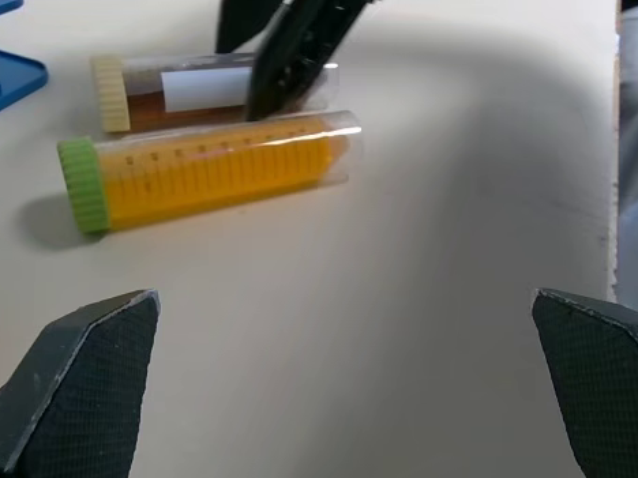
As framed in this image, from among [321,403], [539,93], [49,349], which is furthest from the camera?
[539,93]

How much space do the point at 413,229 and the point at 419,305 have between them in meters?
0.042

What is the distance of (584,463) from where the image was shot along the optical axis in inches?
3.35

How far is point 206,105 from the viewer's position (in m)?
0.254

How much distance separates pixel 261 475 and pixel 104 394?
2.92 inches

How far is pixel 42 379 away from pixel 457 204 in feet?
0.639

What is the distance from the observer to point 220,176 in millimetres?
208

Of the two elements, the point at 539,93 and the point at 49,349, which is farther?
the point at 539,93

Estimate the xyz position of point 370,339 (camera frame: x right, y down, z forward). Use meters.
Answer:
(0.016, 0.032, 0.171)

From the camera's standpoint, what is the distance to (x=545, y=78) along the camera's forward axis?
33.7cm

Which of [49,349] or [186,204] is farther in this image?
[186,204]

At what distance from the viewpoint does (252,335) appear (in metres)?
0.169

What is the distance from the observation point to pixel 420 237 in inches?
8.41

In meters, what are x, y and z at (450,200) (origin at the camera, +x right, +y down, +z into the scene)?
(0.056, -0.016, 0.233)

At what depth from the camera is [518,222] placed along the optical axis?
226 mm

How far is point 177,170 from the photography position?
200mm

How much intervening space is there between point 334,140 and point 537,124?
130 mm

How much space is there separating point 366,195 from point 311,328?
0.257 ft

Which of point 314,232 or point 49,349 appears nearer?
point 49,349

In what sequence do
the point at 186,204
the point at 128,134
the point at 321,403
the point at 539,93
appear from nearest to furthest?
the point at 321,403 < the point at 186,204 < the point at 128,134 < the point at 539,93

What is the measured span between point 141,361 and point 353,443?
0.248 feet

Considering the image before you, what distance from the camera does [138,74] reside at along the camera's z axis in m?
0.238

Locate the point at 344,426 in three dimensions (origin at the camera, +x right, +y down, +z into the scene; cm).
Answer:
(0.7, 5.2, 14.7)
